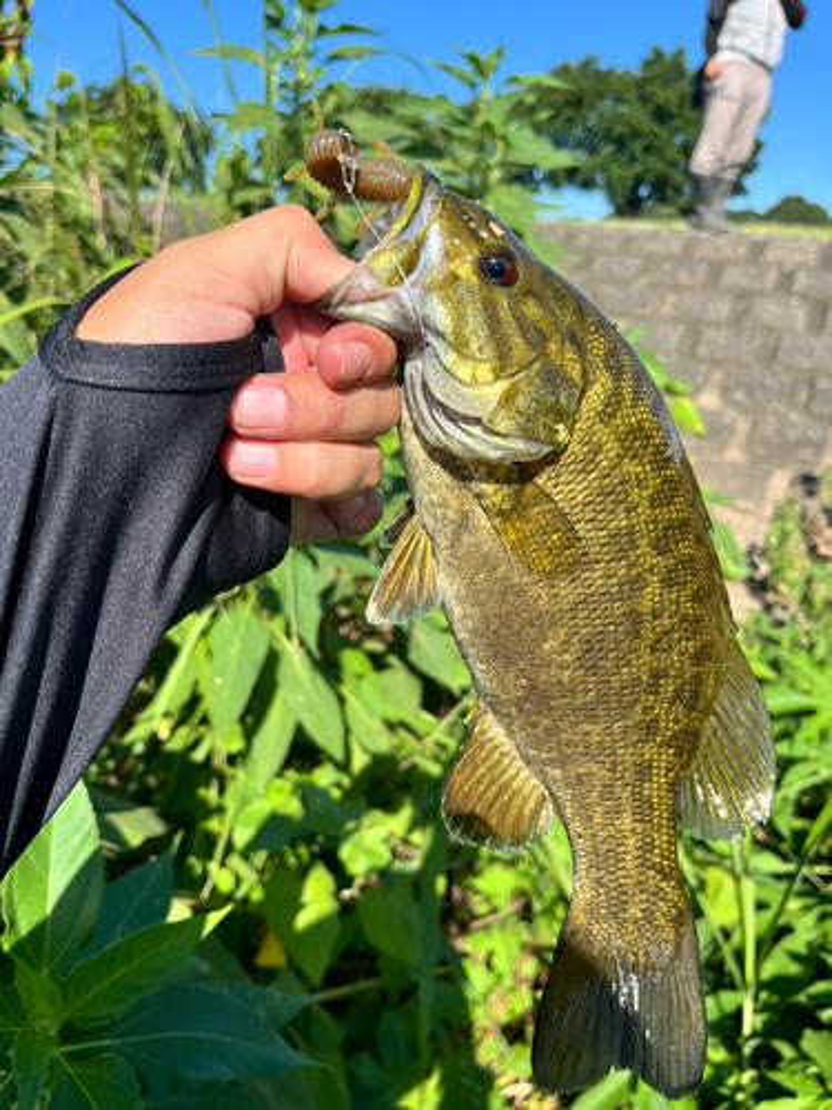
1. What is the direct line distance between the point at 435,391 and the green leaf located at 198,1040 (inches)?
The 3D distance between the point at 435,391 and the green leaf located at 198,1040 comes to 10.6 inches.
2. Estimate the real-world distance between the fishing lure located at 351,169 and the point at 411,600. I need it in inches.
The straight-line distance between the fishing lure located at 351,169 and the point at 411,600 is 6.3 inches.
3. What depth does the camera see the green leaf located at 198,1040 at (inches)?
From where the picture was taken, the green leaf located at 198,1040 is about 15.3 inches away.
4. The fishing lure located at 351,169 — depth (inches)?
The z-distance from the camera to the fishing lure located at 351,169 is 13.5 inches.
